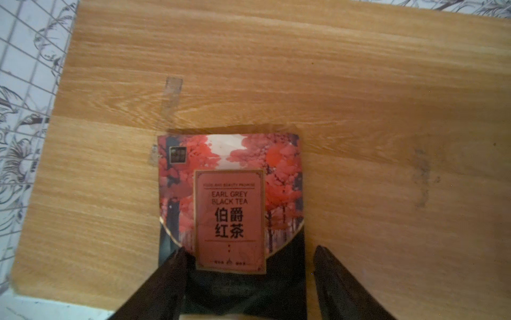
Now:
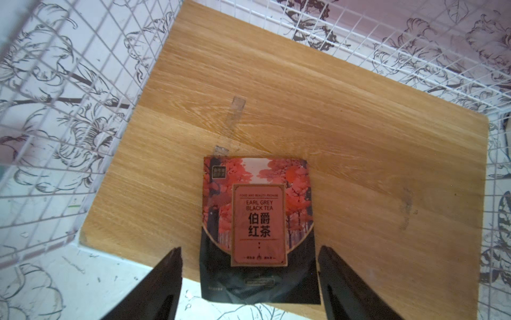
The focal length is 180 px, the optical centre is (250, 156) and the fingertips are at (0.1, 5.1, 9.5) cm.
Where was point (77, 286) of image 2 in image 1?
out of view
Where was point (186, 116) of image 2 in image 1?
[111, 116]
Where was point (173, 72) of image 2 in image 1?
[88, 65]
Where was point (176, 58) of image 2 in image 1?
[88, 47]
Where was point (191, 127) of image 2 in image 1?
[119, 129]
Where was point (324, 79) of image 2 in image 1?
[283, 26]
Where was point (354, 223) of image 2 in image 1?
[349, 211]
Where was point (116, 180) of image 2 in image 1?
[41, 211]
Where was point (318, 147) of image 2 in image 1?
[287, 119]
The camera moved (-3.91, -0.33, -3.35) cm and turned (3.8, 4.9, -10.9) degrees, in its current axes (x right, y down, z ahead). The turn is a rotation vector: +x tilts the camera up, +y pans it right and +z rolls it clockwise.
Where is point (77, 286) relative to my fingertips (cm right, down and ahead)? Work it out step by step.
Same point in image 1: out of view, so can't triangulate
Depth by eye ≈ 12.4 cm
Right of the camera ≈ -12.0 cm
Down from the camera ≈ 8.3 cm
Offset = (right, down, depth) - fingertips = (-12.0, 8.3, 12.4) - (0.1, 5.1, 9.5) = (-12.1, 3.2, 2.9) cm
Would closing now pinch that exact spot? no
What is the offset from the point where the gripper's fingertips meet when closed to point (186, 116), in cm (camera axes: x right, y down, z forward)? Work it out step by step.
Same point in image 1: (111, 116)
Lens distortion: small
Without the rotation = (111, 116) rotated by (-3.8, -4.9, 10.9) degrees = (97, 98)
Shift in x = 97 - 186 = -89 px
Pixels from centre = 97 - 250 = -153 px
Depth = (focal length × move right - pixels from centre × move ahead) / shift = (180 × (-3.91) - (-153) × (-3.35)) / (-89) = (-703.8 - 512.55) / (-89) = -1216.35 / (-89) = 13.7 cm
Right of the camera = (x - centre x) × depth / focal length = (186 - 250) × 13.7 / 180 = -4.9 cm
Down from the camera = (y - centre y) × depth / focal length = (116 - 156) × 13.7 / 180 = -3.0 cm
Offset = (right, down, depth) - fingertips = (-4.9, -3.0, 13.7) - (0.1, 5.1, 9.5) = (-5.0, -8.1, 4.2) cm
Would closing now pinch that exact spot? no
